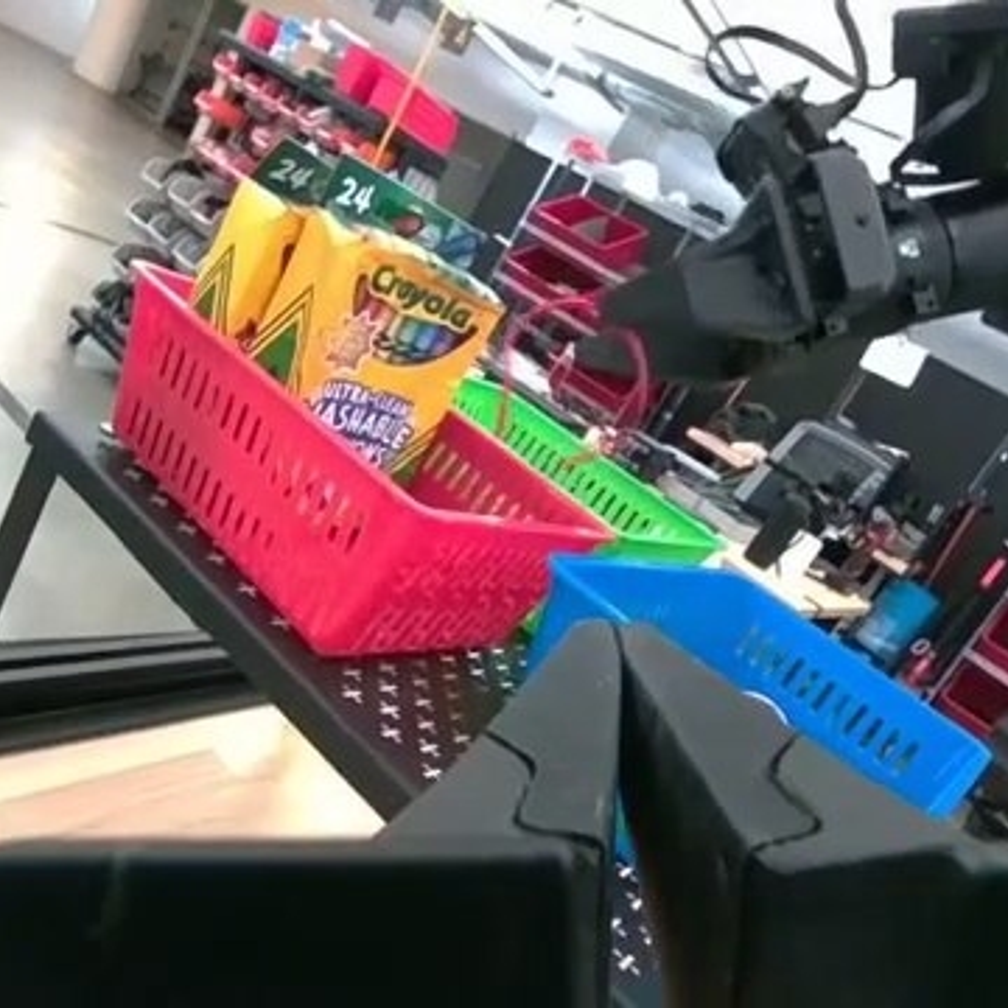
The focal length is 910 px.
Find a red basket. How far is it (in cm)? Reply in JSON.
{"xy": [393, 569], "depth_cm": 23.3}
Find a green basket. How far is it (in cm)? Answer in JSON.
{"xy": [642, 508], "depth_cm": 43.1}
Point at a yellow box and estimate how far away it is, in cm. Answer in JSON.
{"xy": [379, 320], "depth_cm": 28.9}
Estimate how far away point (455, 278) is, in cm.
30.3
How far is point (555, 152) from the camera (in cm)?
520.9
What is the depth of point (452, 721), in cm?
25.8
